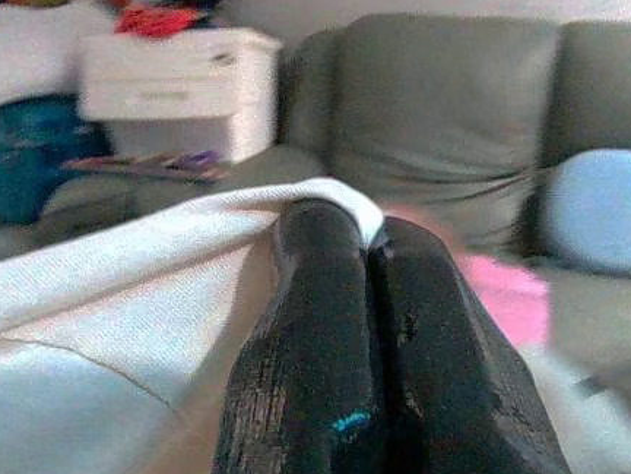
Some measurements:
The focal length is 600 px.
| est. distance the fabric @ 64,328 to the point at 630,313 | 106.5 cm. |
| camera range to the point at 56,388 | 10.0 cm. |
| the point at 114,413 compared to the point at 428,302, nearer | The point at 428,302. |
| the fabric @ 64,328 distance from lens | 10.0 cm. |
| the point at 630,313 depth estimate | 99.3 cm. |
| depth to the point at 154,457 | 10.0 cm. |
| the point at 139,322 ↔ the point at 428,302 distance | 5.4 cm. |
